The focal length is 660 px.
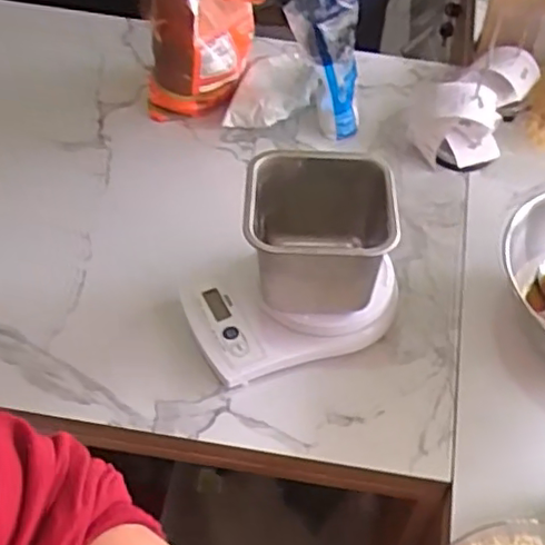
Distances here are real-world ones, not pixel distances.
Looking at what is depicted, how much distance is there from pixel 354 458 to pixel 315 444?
34mm

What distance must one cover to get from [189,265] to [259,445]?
0.663ft

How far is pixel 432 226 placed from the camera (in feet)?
2.275

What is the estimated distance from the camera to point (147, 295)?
640mm

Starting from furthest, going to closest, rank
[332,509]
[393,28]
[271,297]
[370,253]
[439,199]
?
[393,28] → [332,509] → [439,199] → [271,297] → [370,253]

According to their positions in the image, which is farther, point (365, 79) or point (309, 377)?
point (365, 79)

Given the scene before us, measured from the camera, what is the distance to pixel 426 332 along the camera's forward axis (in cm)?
60.5

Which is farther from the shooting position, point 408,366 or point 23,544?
point 408,366

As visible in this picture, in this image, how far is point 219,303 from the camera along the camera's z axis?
609mm

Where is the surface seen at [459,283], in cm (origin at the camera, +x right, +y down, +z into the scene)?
(18.4, 1.1, 63.7)

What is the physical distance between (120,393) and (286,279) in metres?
0.173

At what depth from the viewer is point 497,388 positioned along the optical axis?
56.8 centimetres

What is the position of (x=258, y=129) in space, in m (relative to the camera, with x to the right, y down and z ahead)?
(-0.013, -0.159, 0.782)

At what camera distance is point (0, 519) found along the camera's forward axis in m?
0.306

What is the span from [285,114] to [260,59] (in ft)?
0.331

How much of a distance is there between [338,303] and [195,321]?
13.3 cm

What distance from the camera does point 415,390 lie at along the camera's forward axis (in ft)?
1.852

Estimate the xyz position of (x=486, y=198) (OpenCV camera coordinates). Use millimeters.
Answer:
(245, -83, 750)

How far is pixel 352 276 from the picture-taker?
52.2 cm

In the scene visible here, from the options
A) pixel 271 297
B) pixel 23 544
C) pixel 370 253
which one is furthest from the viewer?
pixel 271 297

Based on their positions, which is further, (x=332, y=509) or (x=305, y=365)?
(x=332, y=509)

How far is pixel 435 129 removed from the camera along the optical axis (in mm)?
716

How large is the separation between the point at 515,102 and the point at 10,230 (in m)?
0.570
